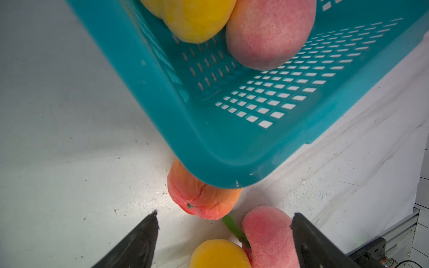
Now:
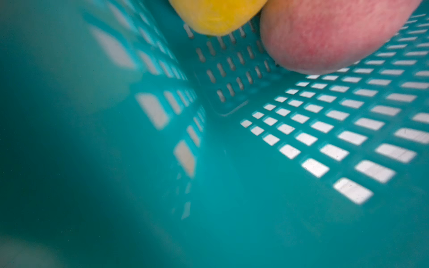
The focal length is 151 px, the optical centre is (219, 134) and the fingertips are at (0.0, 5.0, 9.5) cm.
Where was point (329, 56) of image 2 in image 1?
[265, 57]
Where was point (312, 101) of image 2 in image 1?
[260, 87]
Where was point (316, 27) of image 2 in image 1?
[254, 40]
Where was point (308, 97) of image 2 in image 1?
[258, 85]
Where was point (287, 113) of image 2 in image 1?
[244, 96]
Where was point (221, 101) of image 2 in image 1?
[201, 90]
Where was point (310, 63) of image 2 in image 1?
[256, 62]
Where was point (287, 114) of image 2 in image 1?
[244, 96]
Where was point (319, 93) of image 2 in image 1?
[265, 82]
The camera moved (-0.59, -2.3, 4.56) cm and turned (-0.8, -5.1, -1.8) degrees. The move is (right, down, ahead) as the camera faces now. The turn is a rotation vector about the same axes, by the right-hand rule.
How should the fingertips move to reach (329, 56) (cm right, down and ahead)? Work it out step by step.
In image 1: (265, 57)
Lens distortion: small
Without the rotation = (265, 57) rotated by (0.8, 5.1, 1.8) degrees = (283, 53)
Shift in x = 283 − 329 = -46 px
Pixels from centre = 283 − 219 = 64 px
Depth = (focal length × move right − pixels from centre × move ahead) / shift = (151 × (-0.59) − 64 × 4.56) / (-46) = (-89.09 − 291.84) / (-46) = -380.93 / (-46) = 8.3 cm
Right of the camera ≈ 6.0 cm
Down from the camera ≈ -4.0 cm
From the fingertips = (right, down, depth) − fingertips = (6.0, -4.0, 8.3) − (0.0, 5.0, 9.5) = (6.0, -9.0, -1.2) cm
Between the fingers? no
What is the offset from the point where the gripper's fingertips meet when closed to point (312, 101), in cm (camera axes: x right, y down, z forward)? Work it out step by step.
In image 1: (260, 87)
Lens distortion: small
Without the rotation = (260, 87) rotated by (0.8, 5.1, 1.8) degrees = (277, 85)
Shift in x = 277 − 312 = -35 px
Pixels from centre = 277 − 219 = 58 px
Depth = (focal length × move right − pixels from centre × move ahead) / shift = (151 × (-0.59) − 58 × 4.56) / (-35) = (-89.09 − 264.48) / (-35) = -353.57 / (-35) = 10.1 cm
Right of the camera ≈ 6.2 cm
Down from the camera ≈ -2.0 cm
From the fingertips = (right, down, depth) − fingertips = (6.2, -2.0, 10.1) − (0.0, 5.0, 9.5) = (6.2, -7.0, 0.6) cm
Between the fingers? no
